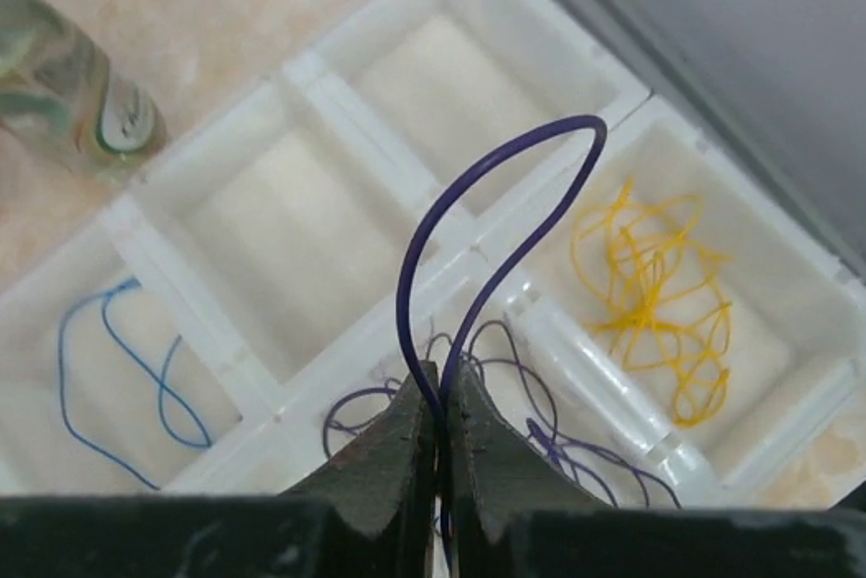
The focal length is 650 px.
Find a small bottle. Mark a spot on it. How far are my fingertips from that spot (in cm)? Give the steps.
Where the fingertips would meet: pixel (445, 372), depth: about 14.9 cm
Small bottle: pixel (12, 56), depth: about 29.6 cm
Ahead = object depth - fingertip depth = 29.6 - 14.9 = 14.7 cm
Right of the fingertips: about -20.4 cm
Down from the fingertips: about -12.5 cm
Distance = sqrt(ahead^2 + right^2 + down^2) = sqrt(14.7^2 + (-20.4)^2 + (-12.5)^2) = 28.1 cm
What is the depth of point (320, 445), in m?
0.291
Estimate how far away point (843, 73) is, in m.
0.346
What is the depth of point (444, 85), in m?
0.413
